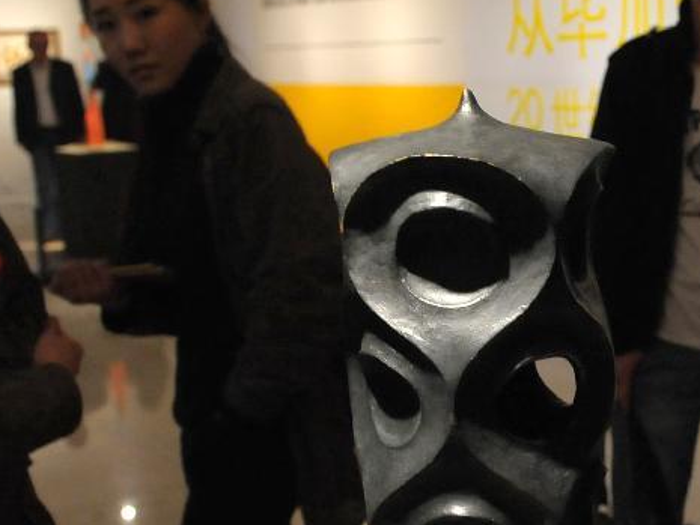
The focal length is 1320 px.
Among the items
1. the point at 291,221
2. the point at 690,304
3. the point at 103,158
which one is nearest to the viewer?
the point at 291,221

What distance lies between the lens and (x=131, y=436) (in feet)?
16.1

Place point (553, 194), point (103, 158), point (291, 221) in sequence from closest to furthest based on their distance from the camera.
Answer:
point (553, 194)
point (291, 221)
point (103, 158)

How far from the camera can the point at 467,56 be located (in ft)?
21.5

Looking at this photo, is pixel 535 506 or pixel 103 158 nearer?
pixel 535 506

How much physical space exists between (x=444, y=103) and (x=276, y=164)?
196 inches

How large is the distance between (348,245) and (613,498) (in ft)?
5.48

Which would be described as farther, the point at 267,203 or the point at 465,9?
the point at 465,9

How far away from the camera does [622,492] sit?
261 centimetres

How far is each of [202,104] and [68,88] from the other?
6.81 metres

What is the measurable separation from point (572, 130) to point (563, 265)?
15.4 feet

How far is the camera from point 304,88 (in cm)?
816

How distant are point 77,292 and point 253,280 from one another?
0.85ft

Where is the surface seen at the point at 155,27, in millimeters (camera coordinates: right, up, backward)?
(-284, 343, -1928)

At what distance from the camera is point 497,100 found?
20.5ft

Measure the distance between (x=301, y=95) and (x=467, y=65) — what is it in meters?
1.88

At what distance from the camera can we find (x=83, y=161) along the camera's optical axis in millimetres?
7854

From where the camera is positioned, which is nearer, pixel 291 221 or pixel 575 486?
pixel 575 486

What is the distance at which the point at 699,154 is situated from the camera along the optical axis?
243 centimetres

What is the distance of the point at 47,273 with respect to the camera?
797 cm

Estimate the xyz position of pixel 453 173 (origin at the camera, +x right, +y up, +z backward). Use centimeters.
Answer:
(8, 7, -110)

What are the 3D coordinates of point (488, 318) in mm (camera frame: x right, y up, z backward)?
(115, -47, -1107)

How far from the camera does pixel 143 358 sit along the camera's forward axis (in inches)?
246
